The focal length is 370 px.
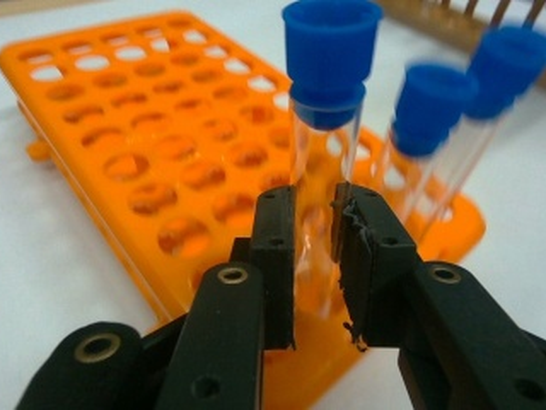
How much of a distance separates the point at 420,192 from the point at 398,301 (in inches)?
1.27

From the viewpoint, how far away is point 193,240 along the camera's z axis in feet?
0.436

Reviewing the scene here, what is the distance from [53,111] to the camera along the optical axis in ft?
0.569

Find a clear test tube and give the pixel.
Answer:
[321,161]

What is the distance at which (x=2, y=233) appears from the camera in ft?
0.608

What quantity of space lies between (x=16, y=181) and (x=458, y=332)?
0.761ft

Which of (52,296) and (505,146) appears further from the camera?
(505,146)

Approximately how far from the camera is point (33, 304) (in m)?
0.162

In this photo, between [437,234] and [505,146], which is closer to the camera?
[437,234]

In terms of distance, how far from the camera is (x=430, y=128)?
3.30 inches

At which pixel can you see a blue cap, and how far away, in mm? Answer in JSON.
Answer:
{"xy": [330, 46], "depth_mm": 49}

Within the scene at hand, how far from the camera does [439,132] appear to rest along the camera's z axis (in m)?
0.085

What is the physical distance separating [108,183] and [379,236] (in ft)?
0.368

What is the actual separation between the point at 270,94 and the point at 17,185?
0.148 m

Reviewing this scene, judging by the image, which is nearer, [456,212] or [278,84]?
[456,212]

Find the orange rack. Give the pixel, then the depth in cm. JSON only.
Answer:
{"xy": [132, 146], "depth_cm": 16.2}

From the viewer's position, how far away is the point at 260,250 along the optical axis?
0.075 metres

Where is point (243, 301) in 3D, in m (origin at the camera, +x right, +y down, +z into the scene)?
(-0.005, 0.017, 0.064)

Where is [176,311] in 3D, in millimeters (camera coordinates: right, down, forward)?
(-29, 32, 111)

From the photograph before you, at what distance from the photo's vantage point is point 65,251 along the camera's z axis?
0.181m
